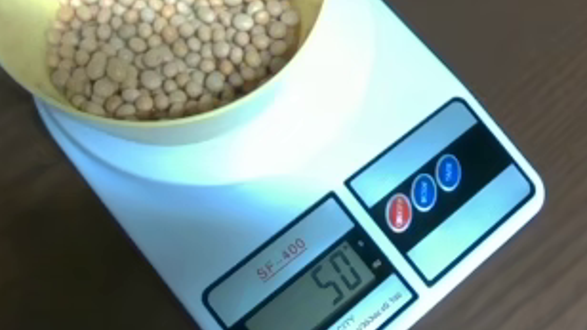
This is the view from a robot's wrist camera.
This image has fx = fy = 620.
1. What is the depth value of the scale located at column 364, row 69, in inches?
10.5 in
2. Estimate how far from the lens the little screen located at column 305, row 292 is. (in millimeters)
240 mm
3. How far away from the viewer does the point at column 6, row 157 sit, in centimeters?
27.7 cm
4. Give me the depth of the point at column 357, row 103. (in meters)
0.265 m
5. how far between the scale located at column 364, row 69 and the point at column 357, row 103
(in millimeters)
15 mm
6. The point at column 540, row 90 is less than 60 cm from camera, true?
Yes
